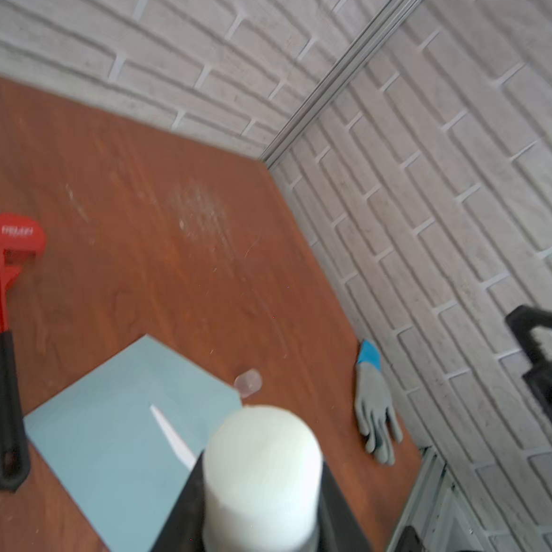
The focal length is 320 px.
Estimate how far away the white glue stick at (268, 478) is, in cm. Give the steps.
True span: about 2.4 cm
Opposite edges: (204, 478), (321, 479)
Apparent span = sqrt((321 - 204)^2 + (479 - 478)^2) = 117 px
Distance from the camera = focal length * true span / apparent span = 320 * 2.4 / 117 = 6.6 cm
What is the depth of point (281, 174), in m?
0.848
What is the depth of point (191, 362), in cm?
37.7
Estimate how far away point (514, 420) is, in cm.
57.6
